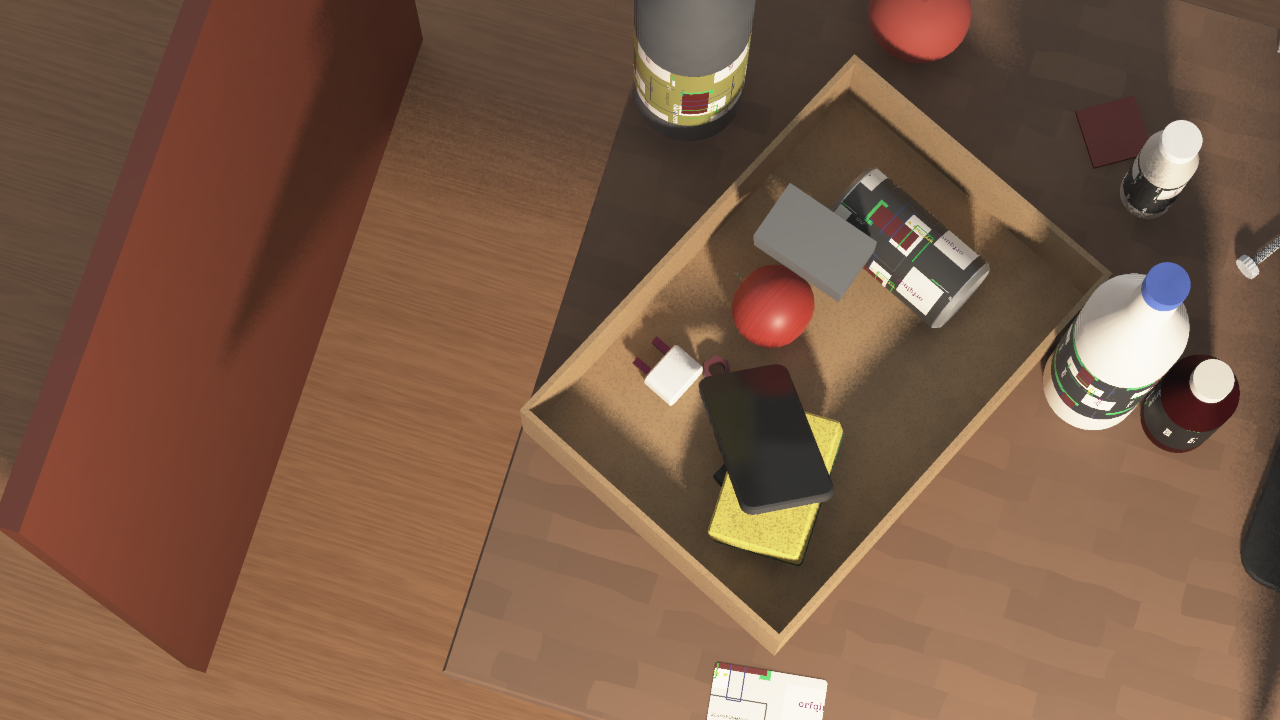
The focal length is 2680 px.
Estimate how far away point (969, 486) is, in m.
2.067
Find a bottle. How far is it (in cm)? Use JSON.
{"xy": [1161, 170], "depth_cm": 201.4}
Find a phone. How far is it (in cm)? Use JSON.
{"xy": [765, 439], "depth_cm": 199.2}
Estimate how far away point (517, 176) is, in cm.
283.9
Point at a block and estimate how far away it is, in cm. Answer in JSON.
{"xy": [814, 242], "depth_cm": 199.3}
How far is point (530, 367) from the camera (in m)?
2.792
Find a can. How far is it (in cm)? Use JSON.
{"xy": [911, 248], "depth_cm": 203.9}
